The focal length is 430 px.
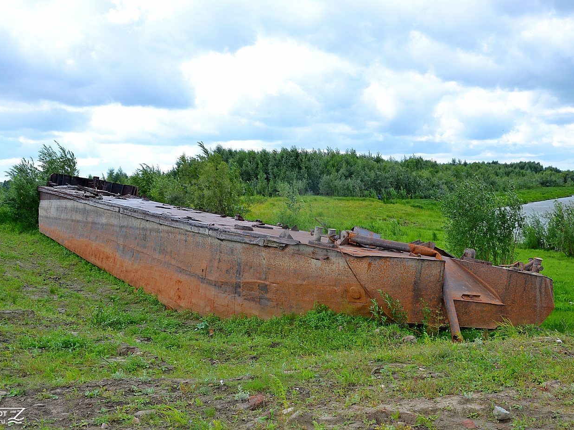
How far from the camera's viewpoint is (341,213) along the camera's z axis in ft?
77.9

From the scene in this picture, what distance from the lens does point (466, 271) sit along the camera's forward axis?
6.58m

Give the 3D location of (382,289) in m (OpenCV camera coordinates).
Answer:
(1.38, 1.07, 6.14)

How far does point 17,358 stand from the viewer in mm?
5017

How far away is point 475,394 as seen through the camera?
362cm

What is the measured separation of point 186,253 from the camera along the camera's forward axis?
28.1 ft

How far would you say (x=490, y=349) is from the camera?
479cm

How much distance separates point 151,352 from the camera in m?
5.67

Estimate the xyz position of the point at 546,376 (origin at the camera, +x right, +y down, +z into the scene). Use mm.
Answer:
(2440, 1520, 3955)

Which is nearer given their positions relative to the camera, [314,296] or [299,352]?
[299,352]

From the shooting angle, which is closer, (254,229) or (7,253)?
(254,229)

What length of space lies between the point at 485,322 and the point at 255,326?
11.2ft

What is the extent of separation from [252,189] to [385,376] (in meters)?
15.3

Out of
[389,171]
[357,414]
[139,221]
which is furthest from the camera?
[389,171]

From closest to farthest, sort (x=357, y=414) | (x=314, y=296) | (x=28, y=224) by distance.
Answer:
(x=357, y=414) < (x=314, y=296) < (x=28, y=224)

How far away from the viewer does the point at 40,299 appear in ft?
28.0

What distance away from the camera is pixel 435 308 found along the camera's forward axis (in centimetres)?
608

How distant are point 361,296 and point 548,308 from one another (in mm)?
2872

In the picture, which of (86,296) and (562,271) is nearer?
(86,296)

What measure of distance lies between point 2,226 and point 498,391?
19290 millimetres

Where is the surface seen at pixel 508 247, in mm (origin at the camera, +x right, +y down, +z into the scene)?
(5795, 849, 11037)

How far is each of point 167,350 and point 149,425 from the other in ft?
8.33

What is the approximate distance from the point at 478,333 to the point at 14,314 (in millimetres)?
6909
